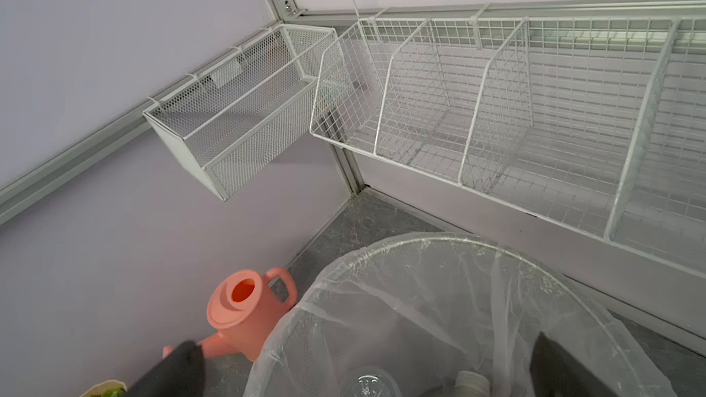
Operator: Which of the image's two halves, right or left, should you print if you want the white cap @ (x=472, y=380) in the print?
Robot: Right.
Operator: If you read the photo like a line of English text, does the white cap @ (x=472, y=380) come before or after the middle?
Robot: After.
